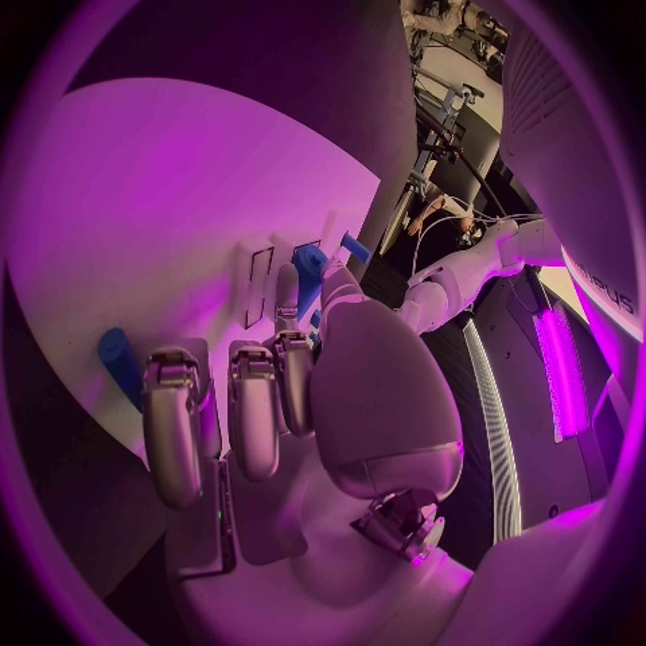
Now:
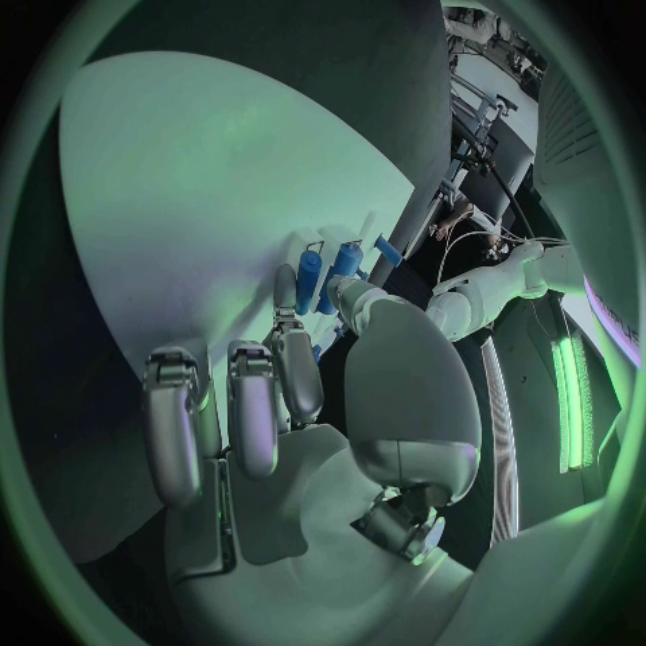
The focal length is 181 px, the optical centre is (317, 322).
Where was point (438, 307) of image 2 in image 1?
[412, 300]
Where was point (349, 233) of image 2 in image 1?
[305, 235]
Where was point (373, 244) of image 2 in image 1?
[339, 243]
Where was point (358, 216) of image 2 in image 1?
[317, 215]
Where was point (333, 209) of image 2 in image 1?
[284, 211]
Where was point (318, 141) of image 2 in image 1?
[254, 140]
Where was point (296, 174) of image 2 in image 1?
[232, 179]
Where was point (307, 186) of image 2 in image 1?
[248, 191]
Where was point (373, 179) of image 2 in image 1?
[329, 175]
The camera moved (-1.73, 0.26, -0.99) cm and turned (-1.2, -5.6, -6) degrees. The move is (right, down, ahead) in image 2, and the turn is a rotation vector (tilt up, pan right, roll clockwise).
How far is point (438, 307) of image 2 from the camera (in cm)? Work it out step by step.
In image 1: (412, 300)
Lens distortion: too large to triangulate
Depth by eye ≈ 33.3 cm
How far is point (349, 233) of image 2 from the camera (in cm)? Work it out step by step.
In image 1: (305, 235)
Lens distortion: too large to triangulate
Depth by eye ≈ 15.1 cm
